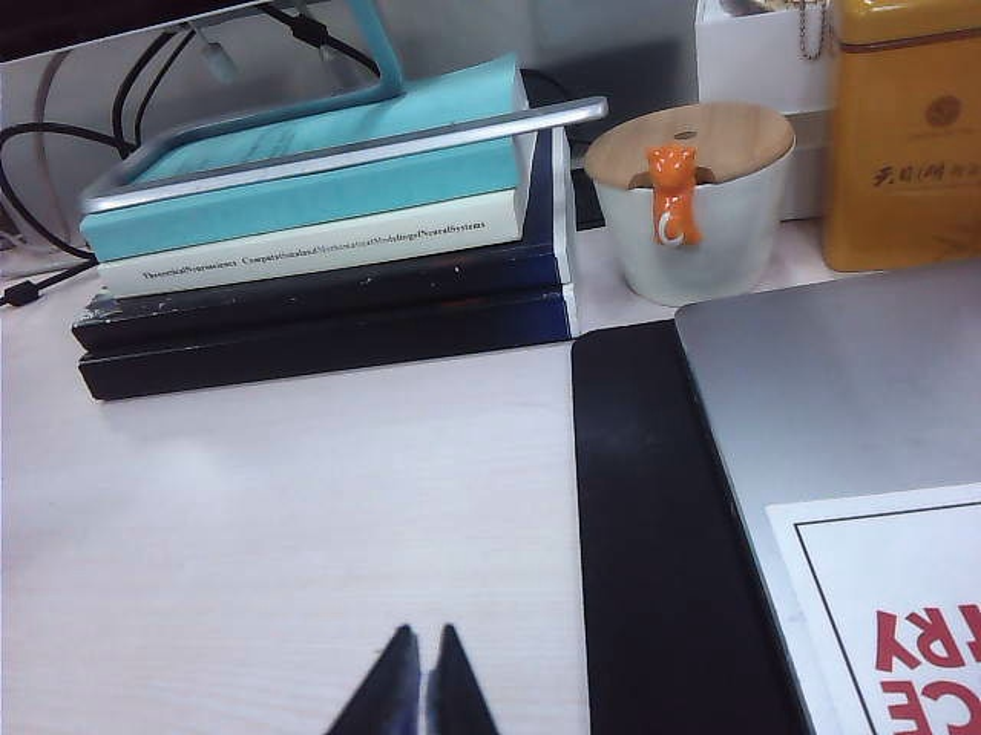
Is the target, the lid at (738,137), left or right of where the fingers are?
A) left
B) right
B)
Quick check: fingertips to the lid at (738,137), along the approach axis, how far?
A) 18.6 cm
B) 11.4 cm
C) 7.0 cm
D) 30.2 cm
D)
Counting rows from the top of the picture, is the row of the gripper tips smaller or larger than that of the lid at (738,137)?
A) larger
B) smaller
A)
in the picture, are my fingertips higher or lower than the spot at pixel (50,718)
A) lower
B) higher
B)
